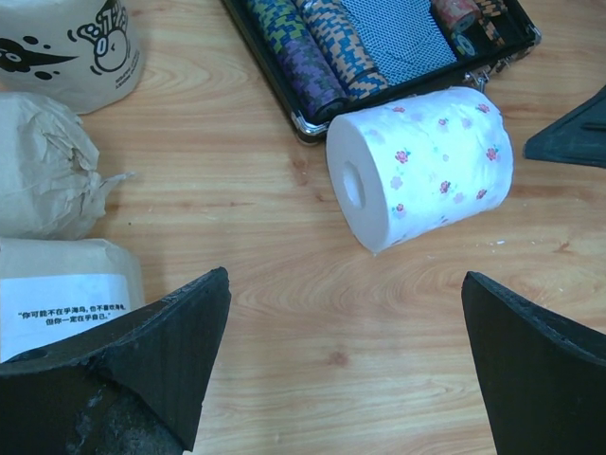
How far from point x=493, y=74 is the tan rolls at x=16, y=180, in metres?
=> 0.449
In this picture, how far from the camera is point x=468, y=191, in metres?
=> 0.298
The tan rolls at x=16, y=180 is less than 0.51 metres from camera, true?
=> Yes.
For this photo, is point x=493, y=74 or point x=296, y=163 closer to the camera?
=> point x=296, y=163
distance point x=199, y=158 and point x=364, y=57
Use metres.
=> 0.172
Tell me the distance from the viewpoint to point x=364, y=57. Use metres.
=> 0.366
